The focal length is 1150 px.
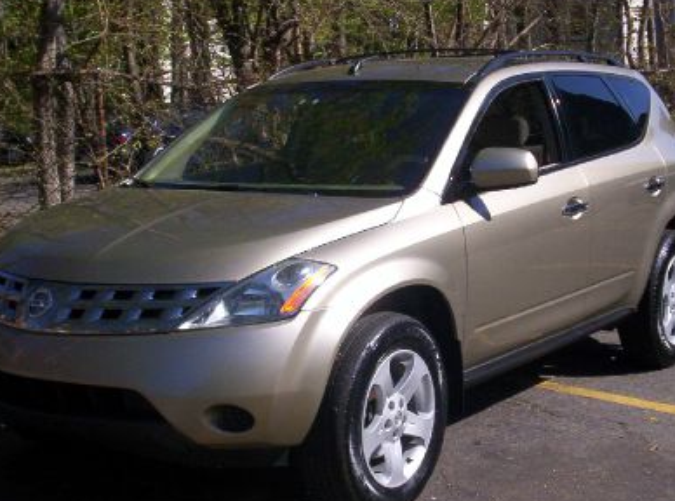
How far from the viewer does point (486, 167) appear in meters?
4.90

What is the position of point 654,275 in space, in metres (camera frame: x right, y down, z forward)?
(1.79, 0.14, 6.50)

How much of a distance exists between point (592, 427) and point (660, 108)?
7.73 feet

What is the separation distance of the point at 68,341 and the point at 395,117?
197 cm

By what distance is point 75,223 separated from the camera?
477 cm

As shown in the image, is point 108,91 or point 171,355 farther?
point 108,91

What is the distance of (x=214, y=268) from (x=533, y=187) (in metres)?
1.96

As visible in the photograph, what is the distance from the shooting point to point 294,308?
4076mm

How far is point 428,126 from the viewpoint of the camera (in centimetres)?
520

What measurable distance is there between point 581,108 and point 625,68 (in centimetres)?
91

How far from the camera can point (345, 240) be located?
4.38m

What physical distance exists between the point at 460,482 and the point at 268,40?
18.0 feet

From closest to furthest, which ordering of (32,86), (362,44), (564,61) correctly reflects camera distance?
(564,61) → (32,86) → (362,44)

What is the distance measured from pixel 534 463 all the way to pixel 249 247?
1786mm

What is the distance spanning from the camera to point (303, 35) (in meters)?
9.61

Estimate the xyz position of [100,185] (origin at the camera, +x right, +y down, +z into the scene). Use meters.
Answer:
(-1.77, -0.49, 8.55)

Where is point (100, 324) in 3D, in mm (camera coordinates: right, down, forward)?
(-847, 264, 4093)

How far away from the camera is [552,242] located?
5.52 meters

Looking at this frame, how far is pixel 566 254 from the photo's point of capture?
564 centimetres

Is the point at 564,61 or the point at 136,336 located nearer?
the point at 136,336

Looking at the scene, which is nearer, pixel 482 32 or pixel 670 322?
pixel 670 322

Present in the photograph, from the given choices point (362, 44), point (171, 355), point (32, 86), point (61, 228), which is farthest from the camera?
point (362, 44)

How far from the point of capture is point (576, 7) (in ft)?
42.1
